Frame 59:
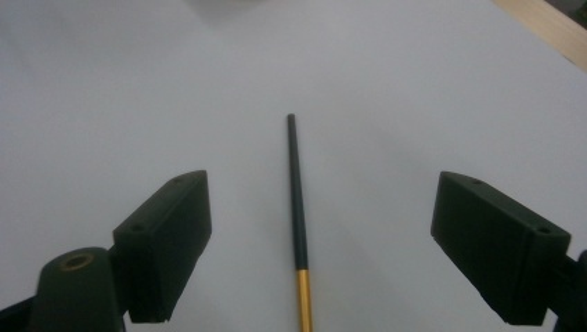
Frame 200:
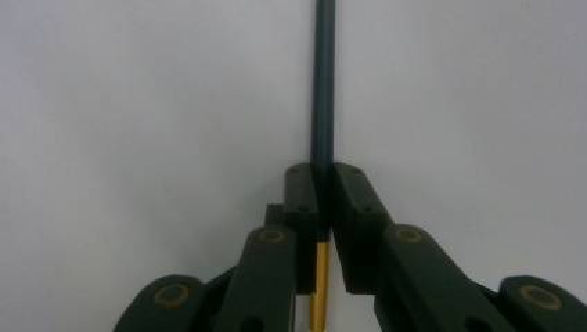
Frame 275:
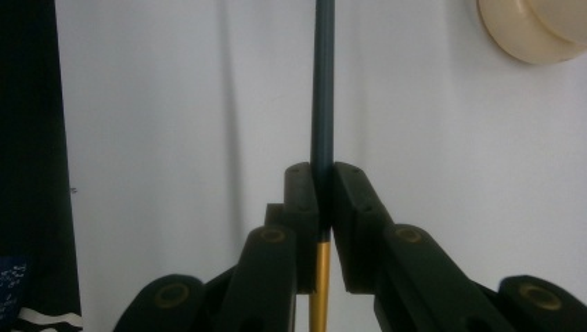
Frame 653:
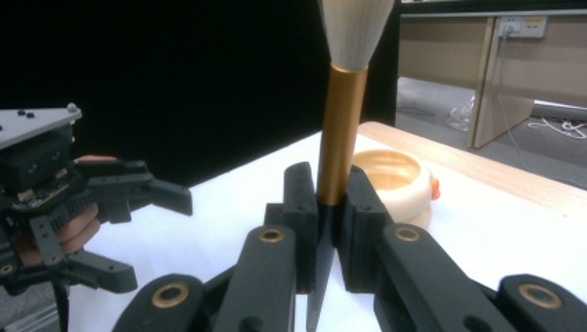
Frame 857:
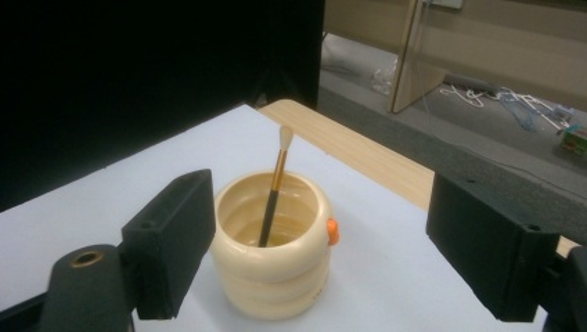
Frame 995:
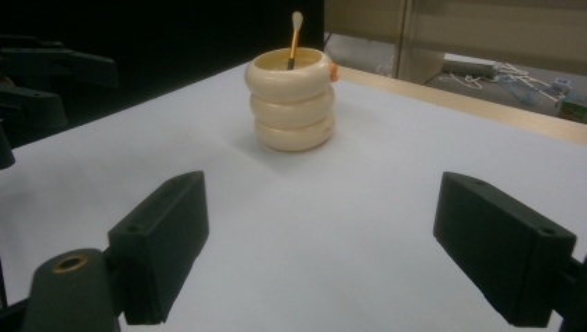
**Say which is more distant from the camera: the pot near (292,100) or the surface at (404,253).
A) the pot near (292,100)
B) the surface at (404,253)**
A

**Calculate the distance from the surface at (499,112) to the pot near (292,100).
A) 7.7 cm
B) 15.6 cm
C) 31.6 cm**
C

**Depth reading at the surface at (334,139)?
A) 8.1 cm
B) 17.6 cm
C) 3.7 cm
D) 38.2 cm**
D

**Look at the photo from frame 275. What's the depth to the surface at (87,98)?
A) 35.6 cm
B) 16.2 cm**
B

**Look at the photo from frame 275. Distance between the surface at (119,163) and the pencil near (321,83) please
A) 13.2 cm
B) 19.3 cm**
A

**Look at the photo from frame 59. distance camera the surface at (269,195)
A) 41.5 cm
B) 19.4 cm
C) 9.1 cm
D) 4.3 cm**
B

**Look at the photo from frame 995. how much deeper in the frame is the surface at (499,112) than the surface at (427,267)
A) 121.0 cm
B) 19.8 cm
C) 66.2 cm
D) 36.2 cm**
B

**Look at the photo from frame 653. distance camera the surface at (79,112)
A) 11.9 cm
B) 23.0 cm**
B

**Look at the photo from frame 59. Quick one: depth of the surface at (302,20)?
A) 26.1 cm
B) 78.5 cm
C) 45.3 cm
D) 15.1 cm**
A

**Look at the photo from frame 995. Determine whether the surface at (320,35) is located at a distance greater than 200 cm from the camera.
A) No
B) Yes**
A

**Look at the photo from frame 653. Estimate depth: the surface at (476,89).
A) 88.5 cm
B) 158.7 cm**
B

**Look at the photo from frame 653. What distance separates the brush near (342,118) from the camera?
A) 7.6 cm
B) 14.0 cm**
A

